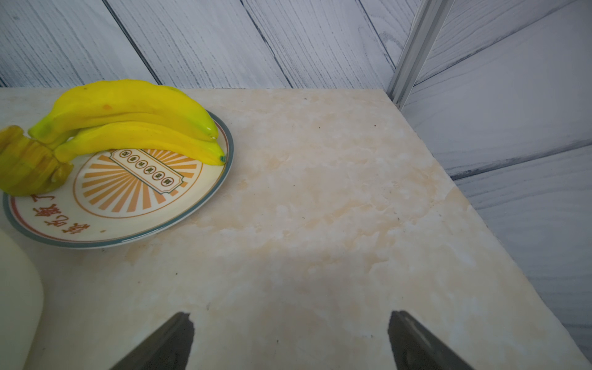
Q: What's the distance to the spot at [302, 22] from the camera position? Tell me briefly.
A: Estimated at 329 mm.
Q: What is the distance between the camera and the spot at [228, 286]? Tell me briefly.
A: Around 166 mm.
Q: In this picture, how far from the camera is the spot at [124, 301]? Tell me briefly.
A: Approximately 155 mm.
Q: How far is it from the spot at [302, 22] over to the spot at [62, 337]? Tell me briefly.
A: roughly 429 mm
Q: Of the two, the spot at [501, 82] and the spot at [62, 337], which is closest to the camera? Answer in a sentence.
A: The spot at [62, 337] is nearer the lens.
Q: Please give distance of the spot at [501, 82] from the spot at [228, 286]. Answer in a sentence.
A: The distance is about 389 mm.
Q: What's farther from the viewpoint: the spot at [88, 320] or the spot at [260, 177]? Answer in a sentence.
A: The spot at [260, 177] is the more distant one.
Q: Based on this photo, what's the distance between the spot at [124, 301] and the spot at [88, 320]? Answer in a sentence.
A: My estimate is 22 mm.
